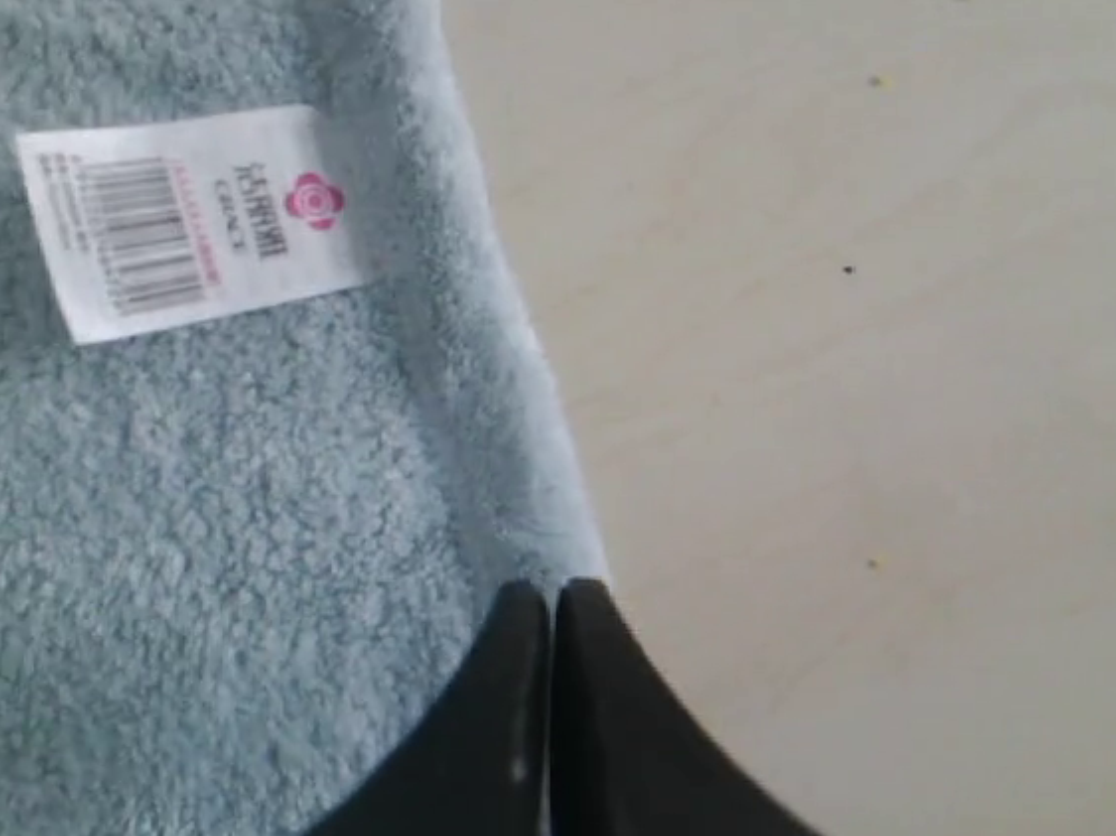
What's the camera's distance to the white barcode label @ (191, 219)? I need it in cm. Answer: 15.9
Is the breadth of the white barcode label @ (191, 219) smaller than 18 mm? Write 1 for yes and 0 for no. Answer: 0
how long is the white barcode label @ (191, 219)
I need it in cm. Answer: 4.7
